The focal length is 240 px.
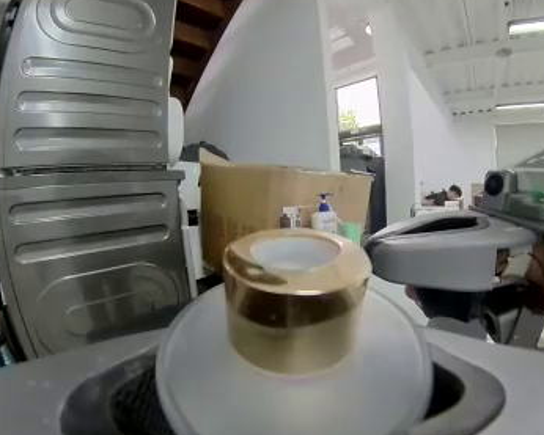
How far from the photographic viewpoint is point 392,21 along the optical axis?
147.6cm

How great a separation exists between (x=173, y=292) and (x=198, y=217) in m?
0.47

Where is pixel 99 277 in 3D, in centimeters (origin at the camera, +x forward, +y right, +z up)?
(55.8, -46.0, -16.3)

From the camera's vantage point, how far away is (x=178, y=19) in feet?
4.50

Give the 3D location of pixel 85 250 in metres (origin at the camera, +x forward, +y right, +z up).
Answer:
(0.531, -0.480, -0.090)

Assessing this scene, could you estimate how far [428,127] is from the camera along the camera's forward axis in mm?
5000

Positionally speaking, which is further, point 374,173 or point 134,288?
point 374,173

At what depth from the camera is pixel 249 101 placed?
1552mm

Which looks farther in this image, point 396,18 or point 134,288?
point 396,18

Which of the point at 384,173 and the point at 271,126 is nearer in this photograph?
the point at 271,126

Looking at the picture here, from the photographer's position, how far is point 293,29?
1.22 meters

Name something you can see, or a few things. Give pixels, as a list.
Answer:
- bottle (293,407)
- gold cap (294,297)

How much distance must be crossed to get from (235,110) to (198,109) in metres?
0.57

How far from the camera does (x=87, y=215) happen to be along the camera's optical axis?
0.53 m

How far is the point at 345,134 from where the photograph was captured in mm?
4829

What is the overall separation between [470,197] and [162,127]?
700.4 centimetres

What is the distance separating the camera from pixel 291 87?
129.1 cm

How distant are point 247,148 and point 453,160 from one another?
6.22 metres
